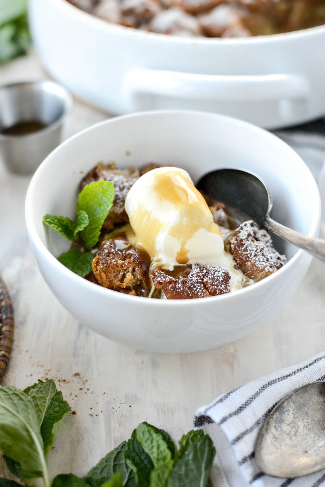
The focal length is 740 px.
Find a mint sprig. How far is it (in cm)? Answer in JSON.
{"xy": [84, 224], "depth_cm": 37.3}
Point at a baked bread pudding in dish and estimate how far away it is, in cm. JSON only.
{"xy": [168, 238], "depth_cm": 35.6}
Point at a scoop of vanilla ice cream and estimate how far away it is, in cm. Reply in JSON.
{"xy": [176, 221], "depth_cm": 35.5}
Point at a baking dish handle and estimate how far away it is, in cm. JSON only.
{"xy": [213, 86], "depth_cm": 42.1}
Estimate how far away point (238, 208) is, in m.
0.408
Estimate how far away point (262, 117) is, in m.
0.463
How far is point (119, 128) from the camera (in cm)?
39.7
